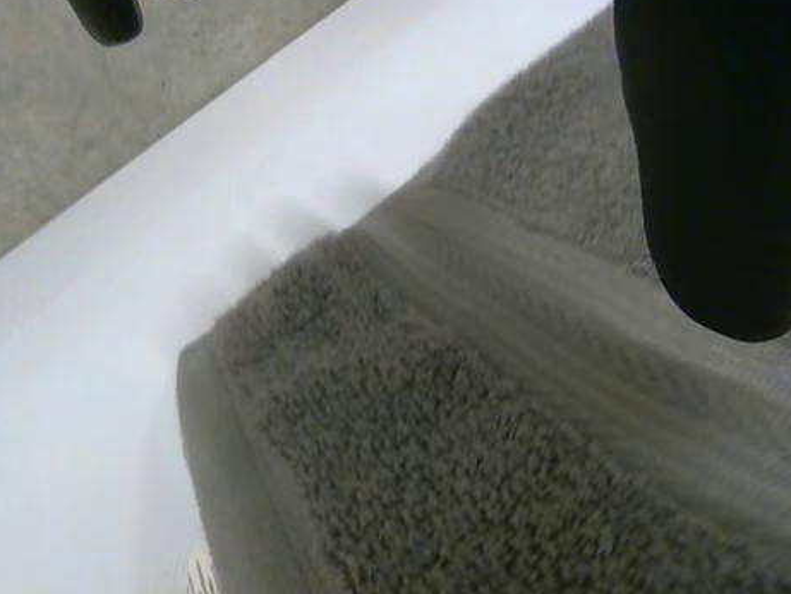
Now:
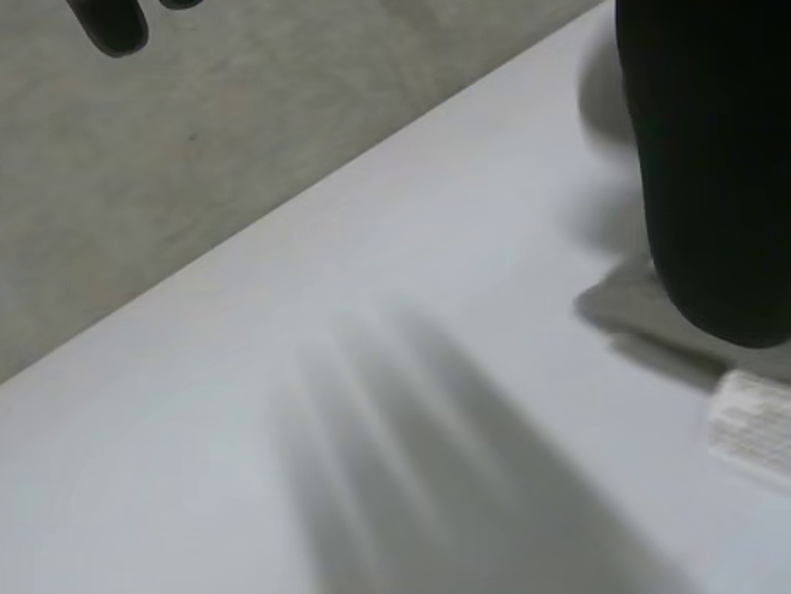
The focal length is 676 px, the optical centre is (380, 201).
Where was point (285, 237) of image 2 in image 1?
[230, 127]
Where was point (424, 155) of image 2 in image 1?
[383, 19]
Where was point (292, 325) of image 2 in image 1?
[266, 210]
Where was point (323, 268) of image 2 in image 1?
[289, 147]
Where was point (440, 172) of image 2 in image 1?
[408, 31]
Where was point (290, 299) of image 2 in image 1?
[256, 185]
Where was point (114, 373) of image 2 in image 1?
[36, 306]
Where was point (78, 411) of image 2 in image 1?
out of view
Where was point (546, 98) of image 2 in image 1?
out of view
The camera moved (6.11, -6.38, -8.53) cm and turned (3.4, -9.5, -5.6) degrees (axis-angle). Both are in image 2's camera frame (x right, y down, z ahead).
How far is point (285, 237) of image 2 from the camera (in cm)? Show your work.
Same point in image 1: (230, 127)
Lens distortion: small
With the camera's turn undone = (230, 127) rotated by (-3.4, 9.5, 5.6) degrees = (350, 160)
Shift in y = 160 - 237 = -77 px
Pixels from centre = 160 - 201 = -41 px
Depth = (focal length * move down - pixels from centre * move ahead) / shift = (676 * (-6.38) - (-41) * (-8.53)) / (-77) = (-4312.88 - 349.73) / (-77) = -4662.61 / (-77) = 60.6 cm
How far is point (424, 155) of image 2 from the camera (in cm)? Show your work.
Same point in image 1: (383, 19)
Lens distortion: small
With the camera's turn undone = (383, 19) rotated by (-3.4, 9.5, 5.6) degrees = (511, 65)
Shift in y = 65 - 155 = -90 px
Pixels from centre = 65 - 201 = -136 px
Depth = (focal length * move down - pixels from centre * move ahead) / shift = (676 * (-6.38) - (-136) * (-8.53)) / (-90) = (-4312.88 - 1160.08) / (-90) = -5472.96 / (-90) = 60.8 cm
